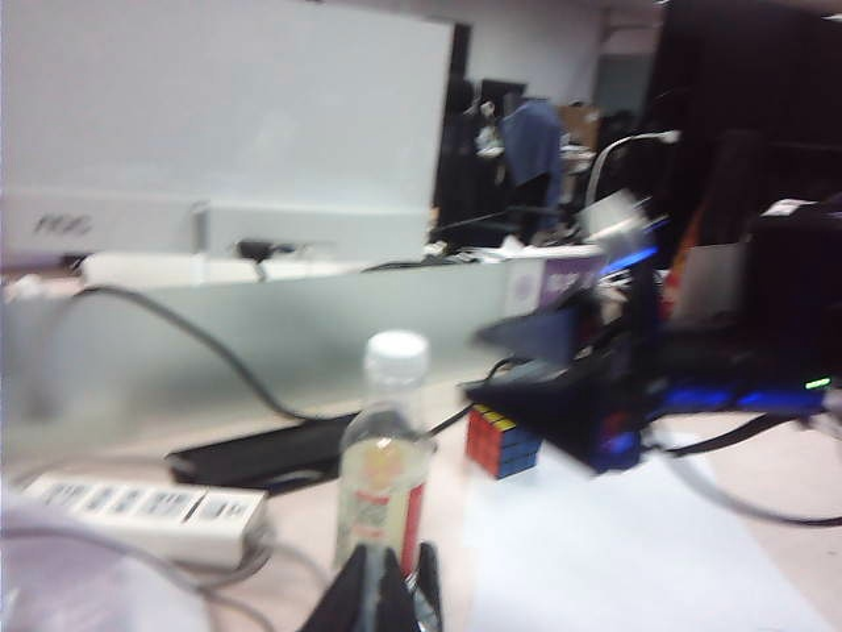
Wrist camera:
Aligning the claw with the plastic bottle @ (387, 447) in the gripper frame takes 23 mm to the left and 186 mm down.
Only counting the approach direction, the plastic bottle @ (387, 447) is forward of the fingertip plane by 238 mm.
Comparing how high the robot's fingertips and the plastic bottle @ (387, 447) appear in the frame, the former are lower.
